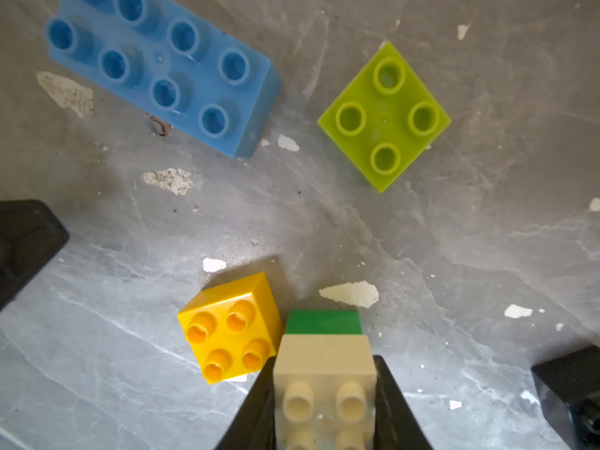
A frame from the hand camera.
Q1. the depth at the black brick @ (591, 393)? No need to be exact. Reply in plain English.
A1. Around 9 centimeters.

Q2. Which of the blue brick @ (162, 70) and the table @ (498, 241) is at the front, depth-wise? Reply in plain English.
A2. It's the blue brick.

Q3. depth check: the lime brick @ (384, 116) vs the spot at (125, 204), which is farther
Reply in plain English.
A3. The spot at (125, 204), it's more distant.

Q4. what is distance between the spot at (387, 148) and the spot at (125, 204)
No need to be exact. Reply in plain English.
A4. 11 centimeters

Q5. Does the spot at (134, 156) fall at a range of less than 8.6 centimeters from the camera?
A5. no

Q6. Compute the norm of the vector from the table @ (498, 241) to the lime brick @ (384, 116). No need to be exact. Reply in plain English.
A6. It comes to 8 centimeters.

